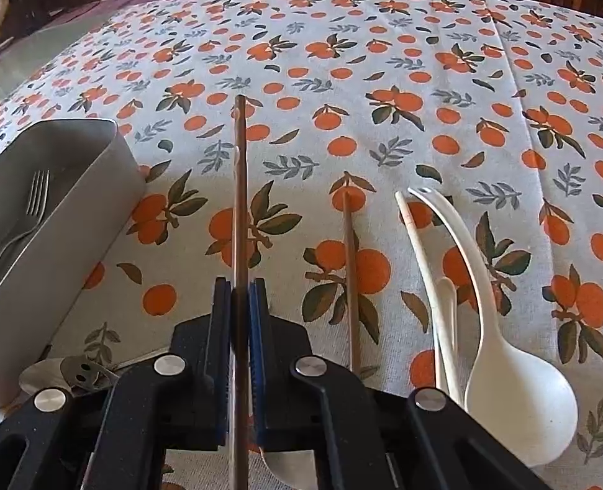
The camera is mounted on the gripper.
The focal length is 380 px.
the white chopstick @ (425, 276) z-depth = 0.189 metres
the large white ladle spoon @ (515, 387) depth value = 0.148 metres
farther item, the grey metal tray @ (92, 176) vs the surface at (192, 20) = the surface at (192, 20)
